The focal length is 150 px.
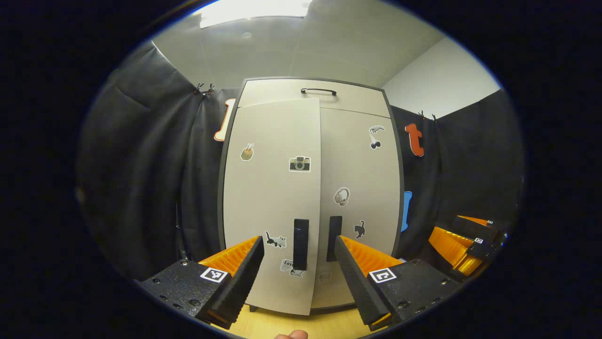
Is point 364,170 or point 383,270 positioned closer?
point 383,270

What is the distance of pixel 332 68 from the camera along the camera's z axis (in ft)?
4.586

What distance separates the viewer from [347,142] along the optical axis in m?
0.369

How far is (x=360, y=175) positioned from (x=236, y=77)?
2173 millimetres

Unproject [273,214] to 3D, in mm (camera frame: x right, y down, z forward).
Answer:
(-55, 100, 289)

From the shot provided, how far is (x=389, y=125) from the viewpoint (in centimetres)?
38.2

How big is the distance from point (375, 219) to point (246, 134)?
1.305ft

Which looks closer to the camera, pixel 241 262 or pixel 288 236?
pixel 241 262

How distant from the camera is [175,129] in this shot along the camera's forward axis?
528 millimetres

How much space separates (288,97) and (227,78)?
6.381ft

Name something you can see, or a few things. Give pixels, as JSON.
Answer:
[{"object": "pale cabinet", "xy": [310, 189]}]

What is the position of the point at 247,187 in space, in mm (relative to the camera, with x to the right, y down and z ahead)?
(-113, 39, 308)

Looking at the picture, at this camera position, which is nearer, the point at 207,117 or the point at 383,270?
the point at 383,270

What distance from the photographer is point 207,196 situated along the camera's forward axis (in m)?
0.642

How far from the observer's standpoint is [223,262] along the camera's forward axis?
8.1 cm

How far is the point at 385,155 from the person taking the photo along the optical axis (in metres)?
0.361

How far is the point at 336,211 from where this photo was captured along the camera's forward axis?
332mm

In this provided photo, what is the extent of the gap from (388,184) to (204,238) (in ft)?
2.809
